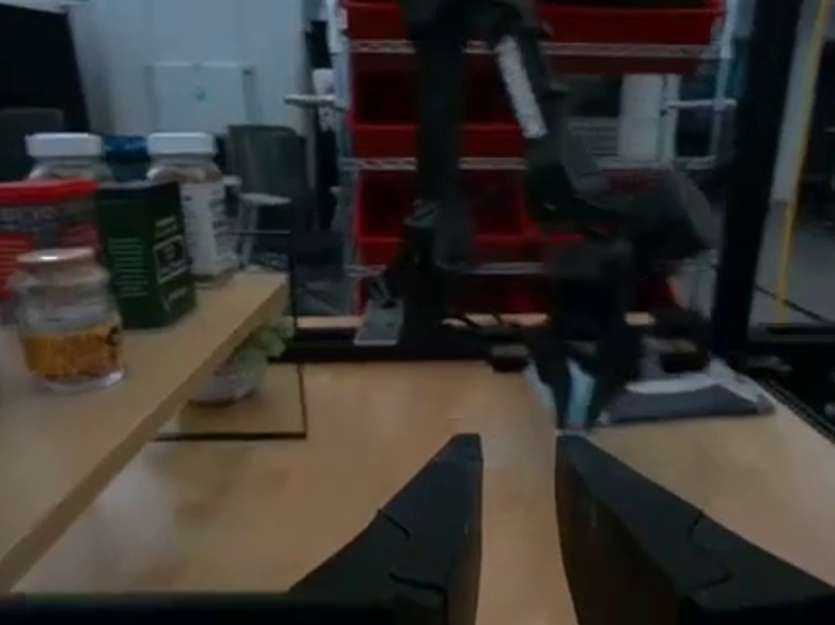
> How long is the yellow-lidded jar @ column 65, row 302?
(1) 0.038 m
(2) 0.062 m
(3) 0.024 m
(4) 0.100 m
(2)
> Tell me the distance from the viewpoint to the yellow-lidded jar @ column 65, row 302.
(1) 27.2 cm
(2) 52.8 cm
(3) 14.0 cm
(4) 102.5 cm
(1)
